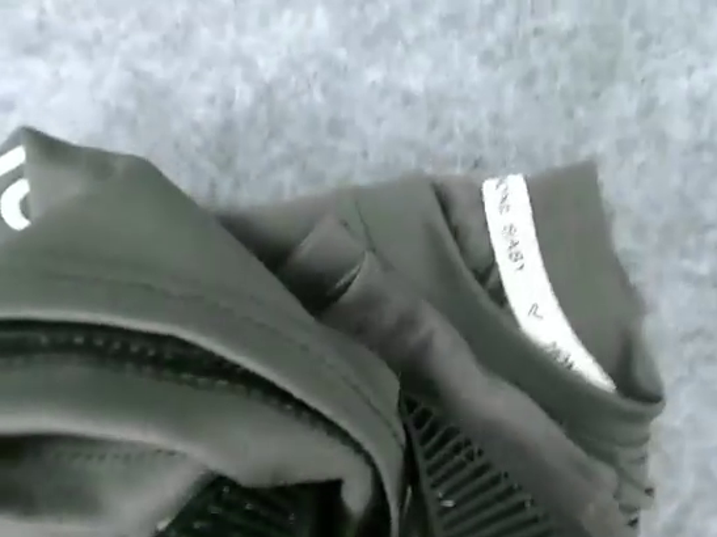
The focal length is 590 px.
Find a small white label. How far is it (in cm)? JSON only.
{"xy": [507, 210], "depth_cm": 13.9}
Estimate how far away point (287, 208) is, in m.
0.14
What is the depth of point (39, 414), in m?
0.08
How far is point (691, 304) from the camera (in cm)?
16.4
